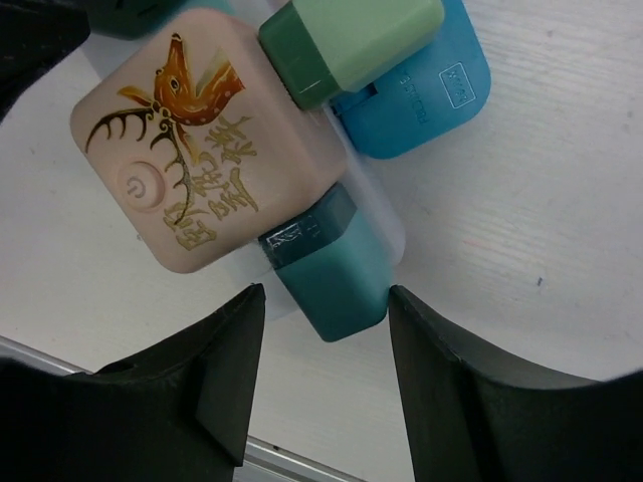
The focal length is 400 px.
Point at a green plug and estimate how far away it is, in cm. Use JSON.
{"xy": [347, 40], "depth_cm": 10.0}
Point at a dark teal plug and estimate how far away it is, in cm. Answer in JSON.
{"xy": [337, 266], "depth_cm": 12.2}
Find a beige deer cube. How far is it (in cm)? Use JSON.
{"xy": [190, 152], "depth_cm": 10.2}
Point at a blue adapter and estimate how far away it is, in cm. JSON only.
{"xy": [422, 89], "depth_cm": 13.3}
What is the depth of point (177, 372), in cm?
6.9
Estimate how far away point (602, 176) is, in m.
0.161
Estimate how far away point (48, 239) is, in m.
0.239
